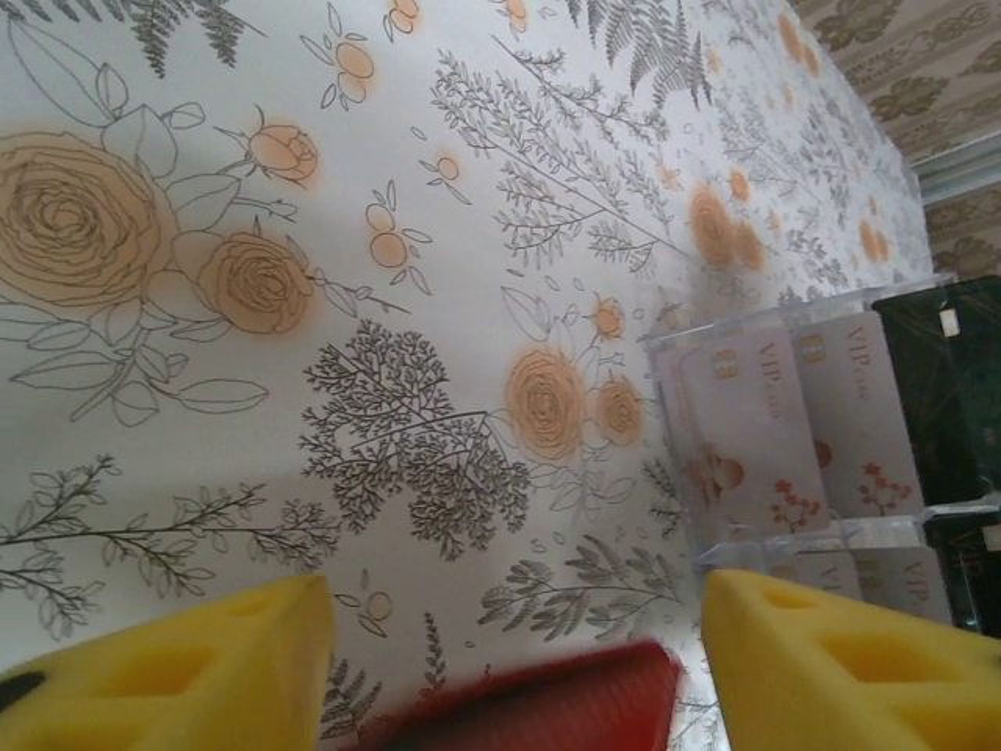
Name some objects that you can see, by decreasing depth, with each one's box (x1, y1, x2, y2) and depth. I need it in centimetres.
1. clear plastic card holder: [643, 274, 951, 559], 25.8 cm
2. white VIP card: [657, 329, 829, 546], 25.5 cm
3. white VIP card: [791, 311, 923, 518], 25.3 cm
4. white VIP card: [851, 546, 953, 624], 24.7 cm
5. white VIP card: [771, 551, 863, 601], 24.6 cm

